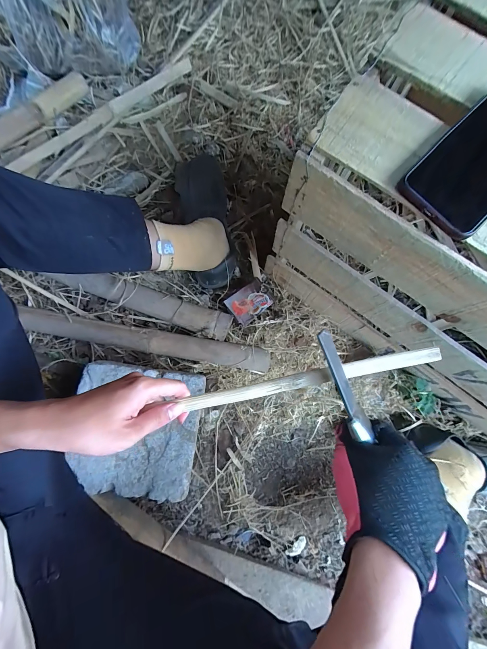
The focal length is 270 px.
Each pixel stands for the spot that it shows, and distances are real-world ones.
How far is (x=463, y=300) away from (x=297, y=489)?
1.409ft

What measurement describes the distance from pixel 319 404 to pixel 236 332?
21.6cm

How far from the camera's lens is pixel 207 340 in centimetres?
53.8

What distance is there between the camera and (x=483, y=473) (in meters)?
0.45

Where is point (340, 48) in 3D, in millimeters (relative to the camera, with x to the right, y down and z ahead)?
(237, -676, 670)

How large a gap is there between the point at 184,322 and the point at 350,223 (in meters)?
0.35

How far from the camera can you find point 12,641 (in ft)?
0.76

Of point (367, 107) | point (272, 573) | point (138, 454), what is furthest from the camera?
point (272, 573)

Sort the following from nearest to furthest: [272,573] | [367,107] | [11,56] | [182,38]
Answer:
[367,107], [272,573], [11,56], [182,38]

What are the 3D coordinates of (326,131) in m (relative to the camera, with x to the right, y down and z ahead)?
(0.079, -0.184, 0.260)

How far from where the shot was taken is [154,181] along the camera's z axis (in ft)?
2.08

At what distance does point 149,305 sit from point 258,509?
43.0 cm

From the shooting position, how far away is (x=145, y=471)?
423 millimetres

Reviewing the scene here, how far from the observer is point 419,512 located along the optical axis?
23.4 cm

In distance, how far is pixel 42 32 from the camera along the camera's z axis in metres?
0.51

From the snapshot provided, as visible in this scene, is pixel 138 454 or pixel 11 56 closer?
pixel 138 454

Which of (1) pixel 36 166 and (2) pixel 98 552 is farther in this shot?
(1) pixel 36 166

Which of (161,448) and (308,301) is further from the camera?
(308,301)

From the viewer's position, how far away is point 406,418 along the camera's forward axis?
0.52 meters

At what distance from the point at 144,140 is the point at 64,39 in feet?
0.66

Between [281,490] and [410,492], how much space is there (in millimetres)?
334

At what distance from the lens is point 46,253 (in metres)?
0.37

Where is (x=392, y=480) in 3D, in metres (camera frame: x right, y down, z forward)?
(0.133, 0.139, 0.245)
